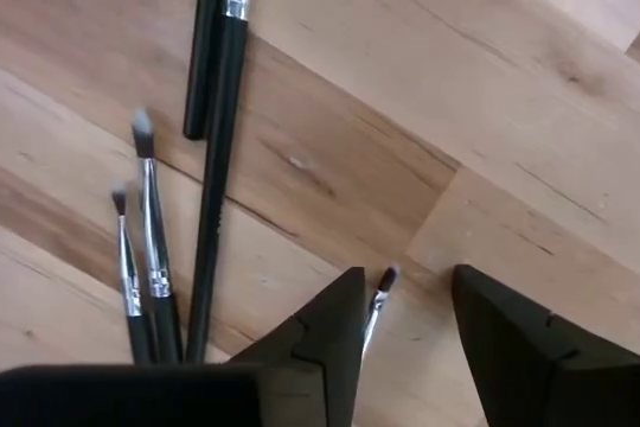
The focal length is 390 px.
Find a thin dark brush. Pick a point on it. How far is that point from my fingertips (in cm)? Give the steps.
Where the fingertips would meet: pixel (415, 278), depth: about 10.9 cm
Thin dark brush: pixel (141, 120), depth: about 10.0 cm
Ahead = object depth - fingertip depth = 10.0 - 10.9 = -0.9 cm
Right of the fingertips: about -7.3 cm
Down from the fingertips: about -4.3 cm
Distance = sqrt(ahead^2 + right^2 + down^2) = sqrt((-0.9)^2 + (-7.3)^2 + (-4.3)^2) = 8.5 cm
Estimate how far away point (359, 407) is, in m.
0.12
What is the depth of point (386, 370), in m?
0.11
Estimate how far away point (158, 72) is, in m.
0.10
